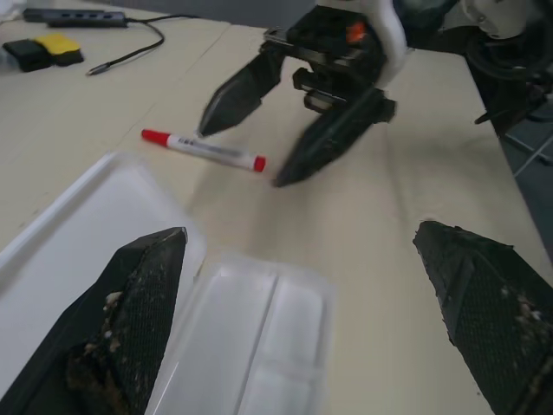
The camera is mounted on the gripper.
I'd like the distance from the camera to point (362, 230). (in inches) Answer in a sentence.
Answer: Seen from the camera, point (362, 230) lies at a depth of 11.0 inches.
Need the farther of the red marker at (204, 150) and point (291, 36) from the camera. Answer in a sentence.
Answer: Ranking the red marker at (204, 150) and point (291, 36) by depth, the farther comes out as the red marker at (204, 150).
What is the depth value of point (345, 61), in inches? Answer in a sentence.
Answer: In camera coordinates, point (345, 61) has a depth of 7.3 inches.
